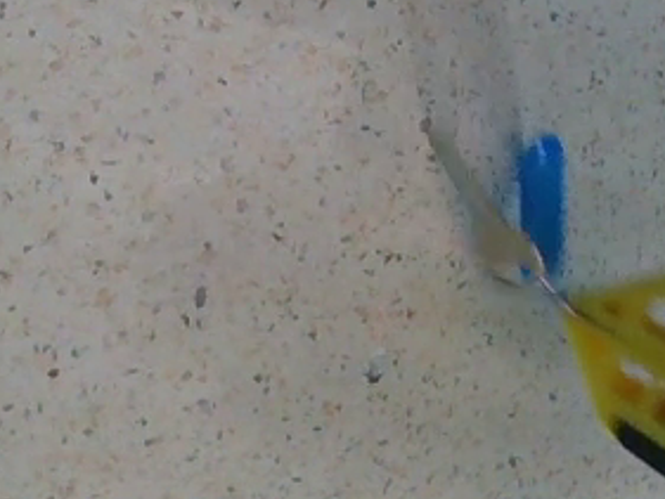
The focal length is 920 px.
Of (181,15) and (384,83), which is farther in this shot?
(384,83)

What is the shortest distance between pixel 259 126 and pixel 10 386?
0.288ft

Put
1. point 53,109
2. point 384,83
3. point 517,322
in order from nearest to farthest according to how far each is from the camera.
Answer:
point 53,109 < point 384,83 < point 517,322

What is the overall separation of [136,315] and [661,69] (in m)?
0.21

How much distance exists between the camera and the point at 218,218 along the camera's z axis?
0.751 ft

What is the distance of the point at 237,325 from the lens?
0.775 ft

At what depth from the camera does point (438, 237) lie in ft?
0.91

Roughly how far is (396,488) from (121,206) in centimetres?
12.6

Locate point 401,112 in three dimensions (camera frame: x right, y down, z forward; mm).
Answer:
(19, -38, 261)

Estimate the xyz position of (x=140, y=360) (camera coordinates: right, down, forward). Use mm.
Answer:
(-47, 27, 220)

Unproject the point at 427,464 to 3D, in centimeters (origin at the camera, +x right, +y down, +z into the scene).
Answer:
(2.8, 6.5, 28.7)

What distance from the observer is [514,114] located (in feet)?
0.95

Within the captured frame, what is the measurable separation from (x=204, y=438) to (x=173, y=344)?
0.03 m

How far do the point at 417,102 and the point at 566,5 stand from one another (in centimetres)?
6.9

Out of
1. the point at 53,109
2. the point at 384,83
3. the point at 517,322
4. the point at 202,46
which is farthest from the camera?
the point at 517,322

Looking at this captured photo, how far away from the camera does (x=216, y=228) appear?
0.23 metres

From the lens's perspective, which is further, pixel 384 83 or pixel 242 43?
pixel 384 83

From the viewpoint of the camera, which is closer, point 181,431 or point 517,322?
point 181,431

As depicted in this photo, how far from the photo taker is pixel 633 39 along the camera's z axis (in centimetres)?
32.1

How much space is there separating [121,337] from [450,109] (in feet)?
0.39

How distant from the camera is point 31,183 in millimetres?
197

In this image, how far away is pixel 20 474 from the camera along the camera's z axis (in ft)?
0.67

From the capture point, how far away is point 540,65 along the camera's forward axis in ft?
0.97
